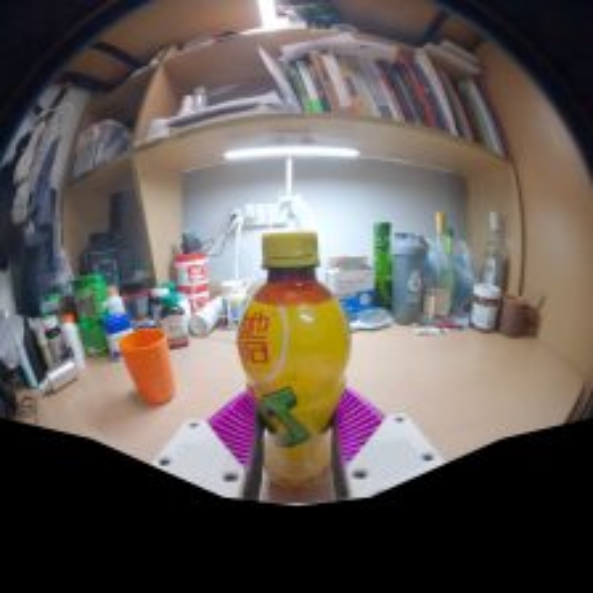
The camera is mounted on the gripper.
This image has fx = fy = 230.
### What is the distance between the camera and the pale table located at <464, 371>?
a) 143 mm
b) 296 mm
b)

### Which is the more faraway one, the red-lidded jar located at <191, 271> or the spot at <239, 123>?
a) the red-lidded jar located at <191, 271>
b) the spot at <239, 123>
a)

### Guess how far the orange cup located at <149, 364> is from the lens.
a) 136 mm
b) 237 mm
b)

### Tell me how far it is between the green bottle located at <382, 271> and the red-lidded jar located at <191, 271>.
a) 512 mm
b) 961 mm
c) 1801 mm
a)

